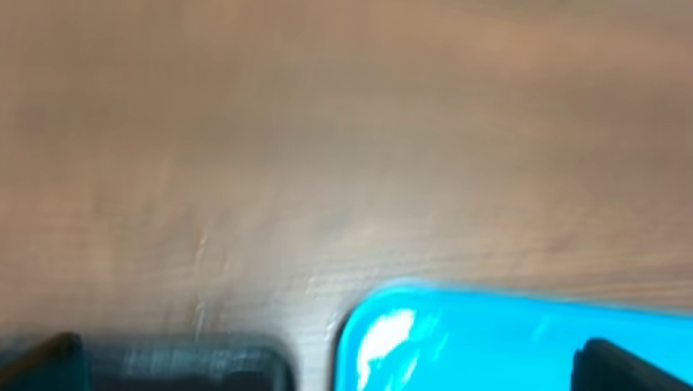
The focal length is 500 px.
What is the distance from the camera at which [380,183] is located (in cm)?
41.5

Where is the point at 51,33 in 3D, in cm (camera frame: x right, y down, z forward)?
(-24.9, -13.7, 41.0)

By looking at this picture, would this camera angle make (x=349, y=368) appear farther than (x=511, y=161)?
No

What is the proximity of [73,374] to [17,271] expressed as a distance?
304 millimetres

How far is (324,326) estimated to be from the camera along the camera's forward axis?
14.25 inches

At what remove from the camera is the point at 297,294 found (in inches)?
14.46

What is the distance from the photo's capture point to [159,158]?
38.7cm

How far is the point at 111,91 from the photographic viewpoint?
40.1 cm

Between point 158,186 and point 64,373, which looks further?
point 158,186

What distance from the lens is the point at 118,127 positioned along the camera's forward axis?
390mm

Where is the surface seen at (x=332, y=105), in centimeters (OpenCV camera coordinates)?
(-1.2, -7.8, 43.5)

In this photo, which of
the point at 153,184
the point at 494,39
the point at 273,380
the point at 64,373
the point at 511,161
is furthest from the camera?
the point at 494,39

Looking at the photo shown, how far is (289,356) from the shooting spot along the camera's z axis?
350mm

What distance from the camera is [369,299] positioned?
37.1 cm

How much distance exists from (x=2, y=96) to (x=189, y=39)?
0.505 feet

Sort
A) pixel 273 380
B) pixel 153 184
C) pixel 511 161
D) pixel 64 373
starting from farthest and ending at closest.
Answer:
pixel 511 161
pixel 153 184
pixel 273 380
pixel 64 373

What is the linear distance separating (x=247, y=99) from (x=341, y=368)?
228 mm

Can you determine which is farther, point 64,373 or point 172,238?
point 172,238

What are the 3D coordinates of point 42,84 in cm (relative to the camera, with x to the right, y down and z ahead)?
(-24.5, -9.0, 39.2)

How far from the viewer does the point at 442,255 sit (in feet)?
1.312

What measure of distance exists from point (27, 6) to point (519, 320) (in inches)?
18.98

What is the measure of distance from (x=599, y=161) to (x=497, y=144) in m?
0.099

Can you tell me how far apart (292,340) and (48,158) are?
0.750 feet
